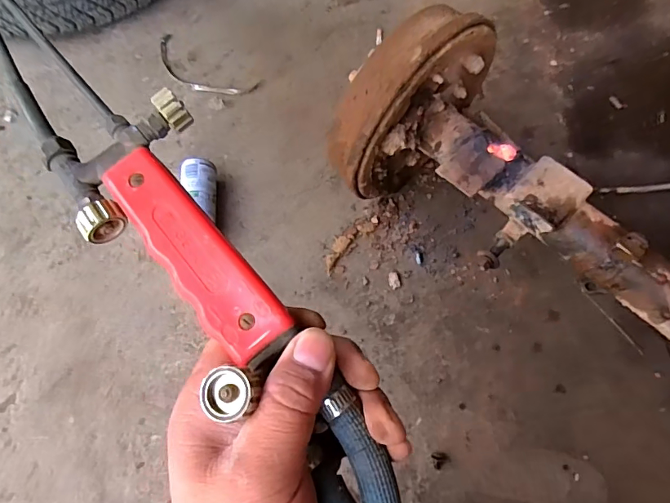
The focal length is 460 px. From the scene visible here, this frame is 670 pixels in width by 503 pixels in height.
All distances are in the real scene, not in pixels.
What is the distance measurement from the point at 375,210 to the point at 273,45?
0.455 metres

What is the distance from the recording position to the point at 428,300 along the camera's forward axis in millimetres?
766

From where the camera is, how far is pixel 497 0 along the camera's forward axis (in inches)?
42.31

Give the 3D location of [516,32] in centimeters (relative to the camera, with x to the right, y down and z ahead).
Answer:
(39.9, -48.3, 104.2)

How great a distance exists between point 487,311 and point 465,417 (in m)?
0.174

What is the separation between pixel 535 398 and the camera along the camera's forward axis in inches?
28.10

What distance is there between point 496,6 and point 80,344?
109.8 cm

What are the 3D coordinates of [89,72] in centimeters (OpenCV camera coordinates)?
(-50.0, -36.4, 90.4)

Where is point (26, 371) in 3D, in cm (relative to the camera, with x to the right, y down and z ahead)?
(-46.0, 17.9, 65.6)

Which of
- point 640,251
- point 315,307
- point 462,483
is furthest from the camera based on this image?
point 315,307

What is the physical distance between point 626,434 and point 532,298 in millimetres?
227

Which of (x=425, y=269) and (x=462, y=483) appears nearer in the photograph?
(x=462, y=483)

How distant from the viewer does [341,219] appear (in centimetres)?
82.1

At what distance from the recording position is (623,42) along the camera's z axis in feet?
3.445

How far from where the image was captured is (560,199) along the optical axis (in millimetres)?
630

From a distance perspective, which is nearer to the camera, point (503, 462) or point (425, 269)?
point (503, 462)

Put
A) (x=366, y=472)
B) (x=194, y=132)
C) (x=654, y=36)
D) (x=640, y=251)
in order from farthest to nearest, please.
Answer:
1. (x=654, y=36)
2. (x=194, y=132)
3. (x=640, y=251)
4. (x=366, y=472)

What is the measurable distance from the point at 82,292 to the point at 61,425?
201 millimetres

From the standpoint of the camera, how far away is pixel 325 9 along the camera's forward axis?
1.045m

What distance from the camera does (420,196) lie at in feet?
2.792

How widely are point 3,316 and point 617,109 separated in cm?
118.5

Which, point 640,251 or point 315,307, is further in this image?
point 315,307

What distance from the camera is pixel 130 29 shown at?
96.6cm
